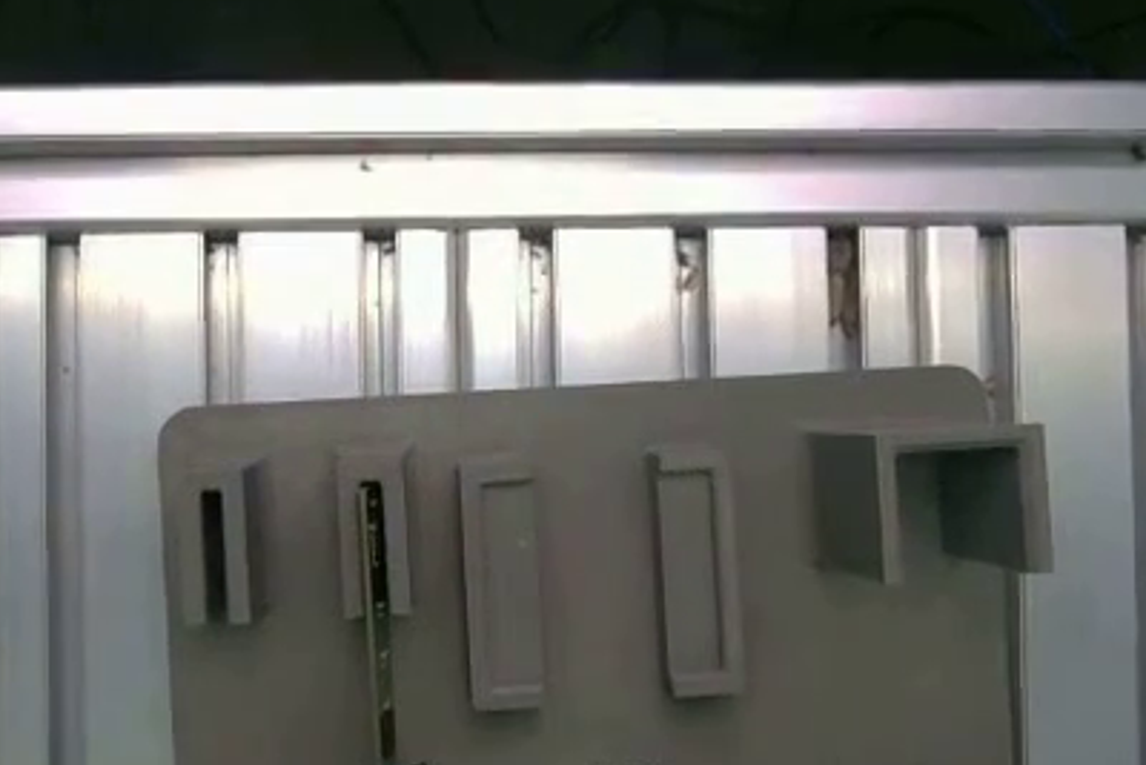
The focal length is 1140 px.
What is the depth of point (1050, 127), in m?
0.293
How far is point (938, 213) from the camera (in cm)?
29.3
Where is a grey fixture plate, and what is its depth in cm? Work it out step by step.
Pixel: (858, 703)
Endpoints: (175, 742), (1010, 696)
Span in pixels = √((1010 − 175)² + (742 − 696)²) = 836 px
Physical span ≈ 20.8 cm
Depth = focal length × physical span / span in pixels = 1140 × 20.8 / 836 = 28.4 cm
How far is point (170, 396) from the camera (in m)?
0.284
